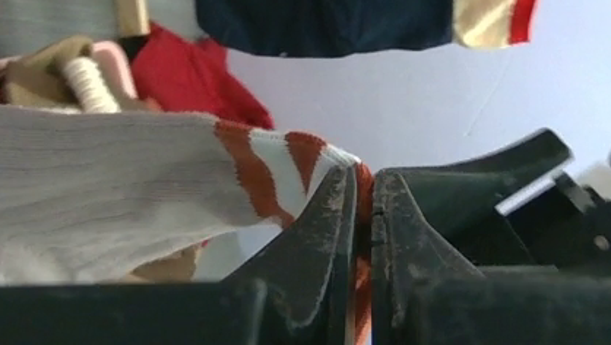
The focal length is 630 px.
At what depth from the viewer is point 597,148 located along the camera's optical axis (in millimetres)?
733

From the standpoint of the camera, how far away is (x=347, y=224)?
0.352ft

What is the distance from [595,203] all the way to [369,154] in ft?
1.630

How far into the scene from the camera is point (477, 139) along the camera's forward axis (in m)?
0.771

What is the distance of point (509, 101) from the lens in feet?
2.475

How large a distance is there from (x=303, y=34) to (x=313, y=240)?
38.7 cm

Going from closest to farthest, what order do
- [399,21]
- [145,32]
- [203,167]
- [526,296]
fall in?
[526,296] < [203,167] < [399,21] < [145,32]

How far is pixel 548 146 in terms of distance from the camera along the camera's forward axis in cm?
33.6

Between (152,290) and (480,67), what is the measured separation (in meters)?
0.769

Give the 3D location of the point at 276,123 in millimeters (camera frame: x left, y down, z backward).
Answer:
(35, -66, -839)

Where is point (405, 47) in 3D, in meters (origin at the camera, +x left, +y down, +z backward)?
(-0.076, -0.094, -0.466)

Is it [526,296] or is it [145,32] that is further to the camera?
[145,32]

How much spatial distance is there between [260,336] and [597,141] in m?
0.782

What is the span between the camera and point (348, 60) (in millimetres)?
803

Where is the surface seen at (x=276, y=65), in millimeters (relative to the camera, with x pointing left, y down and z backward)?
(36, -142, -828)

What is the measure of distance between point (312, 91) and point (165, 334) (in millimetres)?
794

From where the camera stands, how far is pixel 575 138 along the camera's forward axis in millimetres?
738

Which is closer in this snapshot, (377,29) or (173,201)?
(173,201)

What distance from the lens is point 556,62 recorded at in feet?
2.404

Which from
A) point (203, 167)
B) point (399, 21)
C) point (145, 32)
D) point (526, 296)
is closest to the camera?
point (526, 296)

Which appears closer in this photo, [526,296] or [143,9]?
[526,296]

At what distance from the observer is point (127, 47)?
63.0cm

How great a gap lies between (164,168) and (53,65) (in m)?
0.226
